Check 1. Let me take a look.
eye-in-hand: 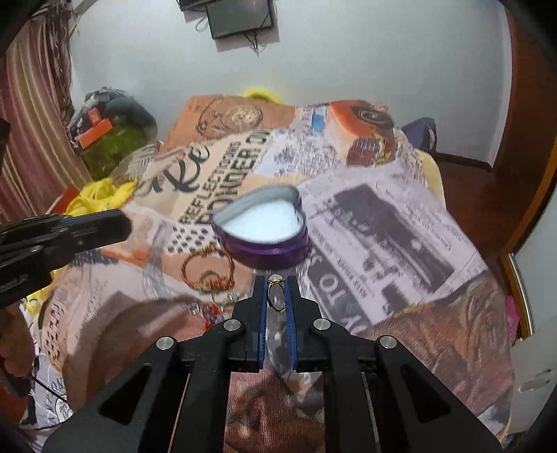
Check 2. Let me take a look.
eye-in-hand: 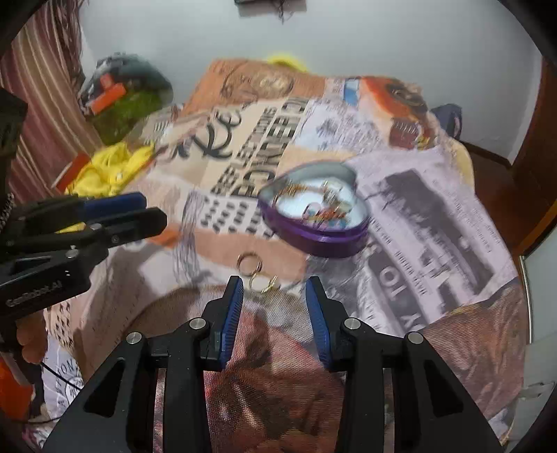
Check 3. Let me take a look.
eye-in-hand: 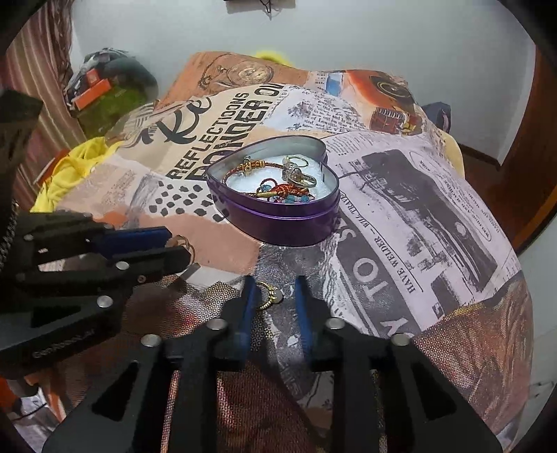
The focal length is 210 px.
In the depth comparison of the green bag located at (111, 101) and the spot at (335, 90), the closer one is the spot at (335, 90).
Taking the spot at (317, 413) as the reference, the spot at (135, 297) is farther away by 4.8 centimeters.
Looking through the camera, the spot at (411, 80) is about 89.9 centimeters away.
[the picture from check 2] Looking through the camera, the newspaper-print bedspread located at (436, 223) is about 17.2 centimeters away.
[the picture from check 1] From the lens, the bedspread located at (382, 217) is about 22.0 centimeters away.
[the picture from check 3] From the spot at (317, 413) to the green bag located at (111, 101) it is 176.3 centimeters.
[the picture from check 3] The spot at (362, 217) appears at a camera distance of 14.8 centimeters.
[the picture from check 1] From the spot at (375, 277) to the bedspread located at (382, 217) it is 8.8 centimeters.
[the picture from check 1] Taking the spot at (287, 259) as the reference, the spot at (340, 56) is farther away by 76.9 centimeters.
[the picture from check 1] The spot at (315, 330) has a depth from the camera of 7.5 centimeters.
